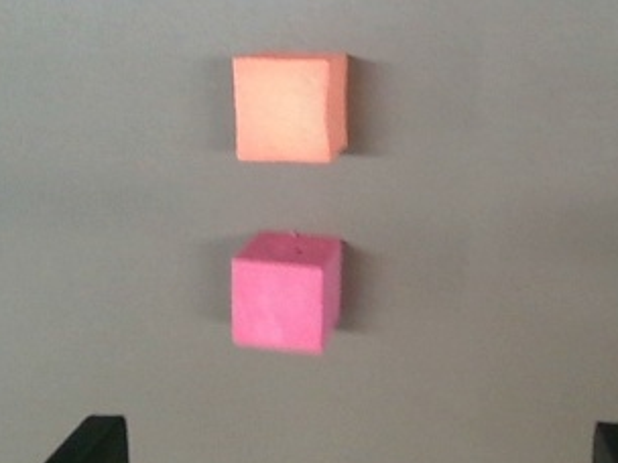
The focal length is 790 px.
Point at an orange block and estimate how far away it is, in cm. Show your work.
Location: (289, 94)
Edges: (236, 107), (344, 107)
Size in the image = 344 - 236 = 108 px
Physical size: about 6.7 cm
Depth = focal length * physical size / size in the image = 790 * 6.7 / 108 = 49.0 cm
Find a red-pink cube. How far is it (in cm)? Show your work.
Location: (285, 271)
Edges: (283, 349), (288, 232)
Size in the image = sqrt((288 - 283)^2 + (349 - 232)^2) = 117 px
Physical size: about 8.1 cm
Depth = focal length * physical size / size in the image = 790 * 8.1 / 117 = 54.7 cm
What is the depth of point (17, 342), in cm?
60.1
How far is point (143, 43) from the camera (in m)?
0.537
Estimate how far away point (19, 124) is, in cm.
56.0
